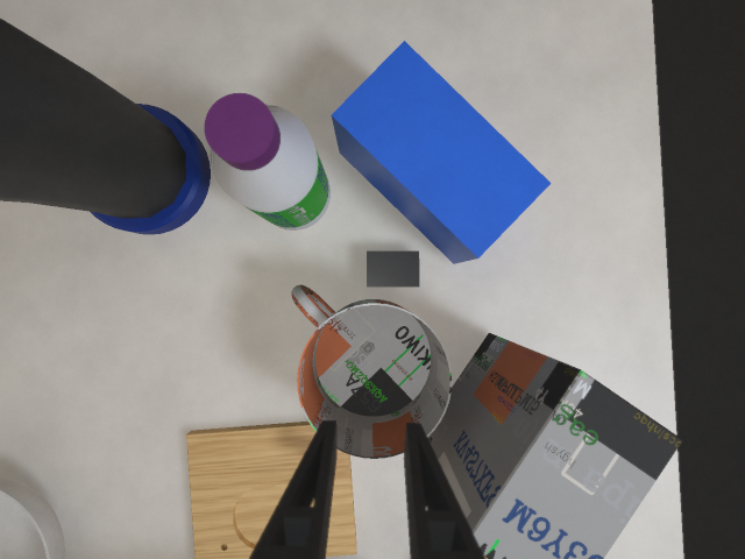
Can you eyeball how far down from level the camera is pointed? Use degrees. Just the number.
89

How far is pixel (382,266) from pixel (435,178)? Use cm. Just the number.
8

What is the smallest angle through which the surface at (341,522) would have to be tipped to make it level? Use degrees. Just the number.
0

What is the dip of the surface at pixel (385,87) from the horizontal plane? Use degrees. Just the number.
0

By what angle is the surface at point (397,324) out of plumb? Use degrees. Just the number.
90

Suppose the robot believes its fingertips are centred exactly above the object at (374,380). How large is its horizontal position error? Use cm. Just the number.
1

